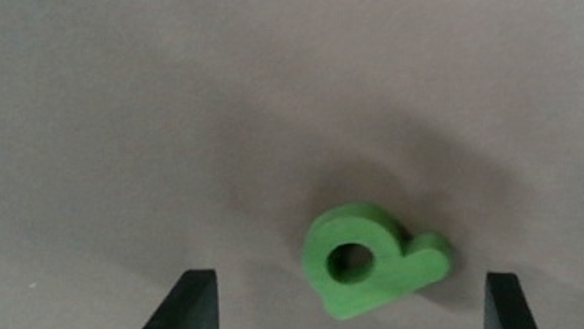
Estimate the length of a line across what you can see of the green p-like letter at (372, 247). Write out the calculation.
True size ≈ 2.5 cm
Opposite edges: (354, 204), (394, 298)
Apparent size = √((394 − 354)² + (298 − 204)²) = 102 px
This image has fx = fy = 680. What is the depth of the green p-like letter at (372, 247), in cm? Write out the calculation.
Depth = focal length × true size / apparent size = 680 × 2.5 / 102 = 16.7 cm
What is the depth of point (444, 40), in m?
0.153
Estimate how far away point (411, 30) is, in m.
0.153
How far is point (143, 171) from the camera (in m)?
0.166
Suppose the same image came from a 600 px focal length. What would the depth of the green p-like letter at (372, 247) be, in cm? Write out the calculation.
Depth = focal length × true size / apparent size = 600 × 2.5 / 102 = 14.7 cm
